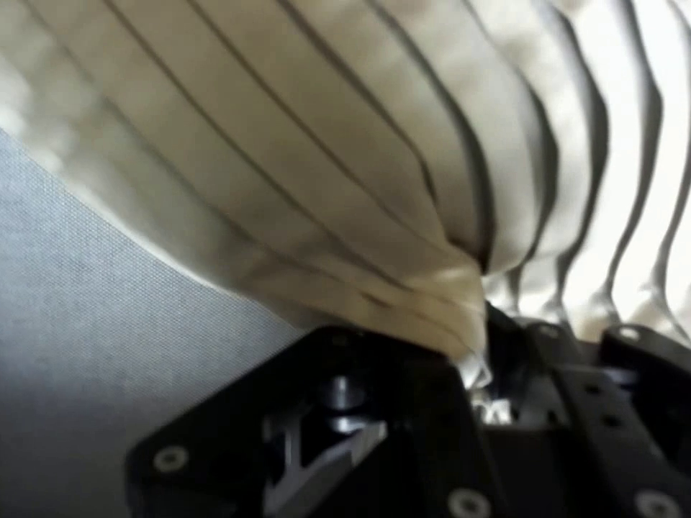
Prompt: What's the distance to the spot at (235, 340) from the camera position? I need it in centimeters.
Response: I'd estimate 25.7 cm.

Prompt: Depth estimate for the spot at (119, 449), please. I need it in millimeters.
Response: 263 mm or so.

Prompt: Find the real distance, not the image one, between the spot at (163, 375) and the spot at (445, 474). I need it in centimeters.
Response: The distance is about 21.0 cm.

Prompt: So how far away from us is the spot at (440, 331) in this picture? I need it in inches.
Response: About 4.9 in.

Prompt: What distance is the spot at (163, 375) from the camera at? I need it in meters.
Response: I'd say 0.256 m.

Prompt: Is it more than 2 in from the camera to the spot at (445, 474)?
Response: Yes.

